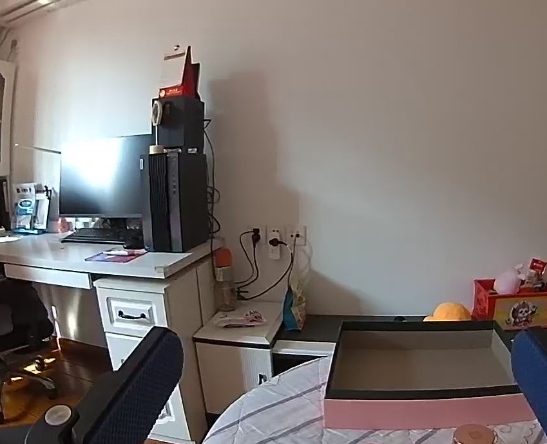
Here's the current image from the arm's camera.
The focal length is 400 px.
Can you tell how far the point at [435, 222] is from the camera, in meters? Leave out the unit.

1.53

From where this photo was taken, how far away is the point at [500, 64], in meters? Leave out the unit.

1.39

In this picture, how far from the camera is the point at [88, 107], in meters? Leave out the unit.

1.86

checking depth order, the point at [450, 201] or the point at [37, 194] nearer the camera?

point at [450, 201]

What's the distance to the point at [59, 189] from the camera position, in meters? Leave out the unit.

1.77

